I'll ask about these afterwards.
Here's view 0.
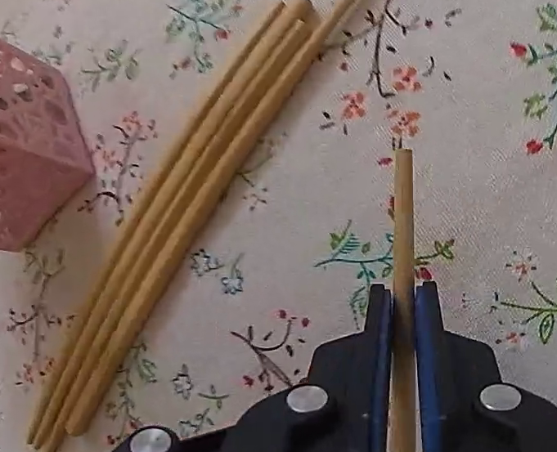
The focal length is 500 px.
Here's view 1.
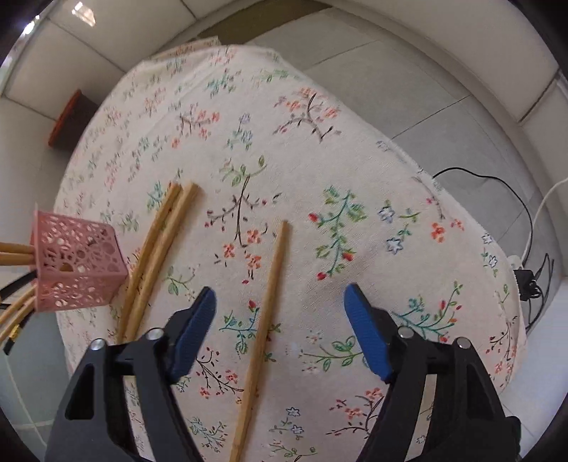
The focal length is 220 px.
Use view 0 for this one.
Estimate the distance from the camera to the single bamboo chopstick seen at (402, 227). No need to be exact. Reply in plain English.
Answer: Looks like 5 in.
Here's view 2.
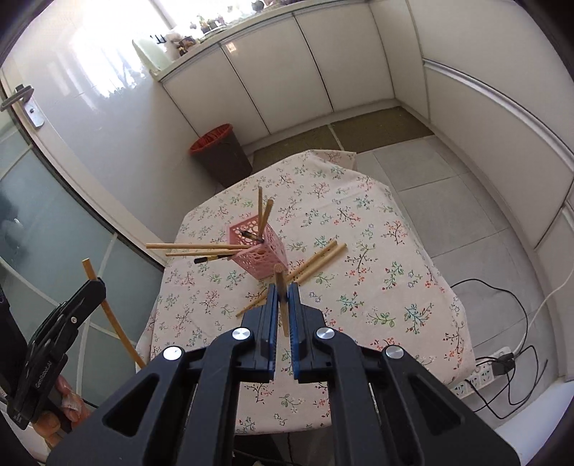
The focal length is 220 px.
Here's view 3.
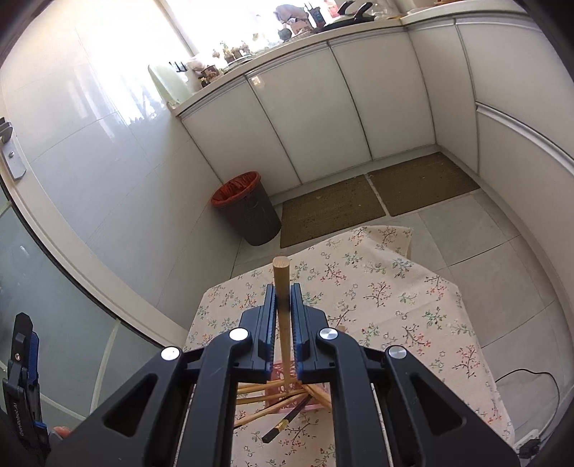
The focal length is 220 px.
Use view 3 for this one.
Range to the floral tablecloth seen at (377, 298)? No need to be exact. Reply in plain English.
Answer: I'd say 15 in.
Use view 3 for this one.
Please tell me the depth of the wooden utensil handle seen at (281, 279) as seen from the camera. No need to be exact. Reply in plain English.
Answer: Somewhere near 4 in.
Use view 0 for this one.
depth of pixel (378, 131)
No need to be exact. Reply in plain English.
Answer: About 6 in.
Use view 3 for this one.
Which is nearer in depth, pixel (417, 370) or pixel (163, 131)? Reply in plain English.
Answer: Pixel (417, 370), I think.
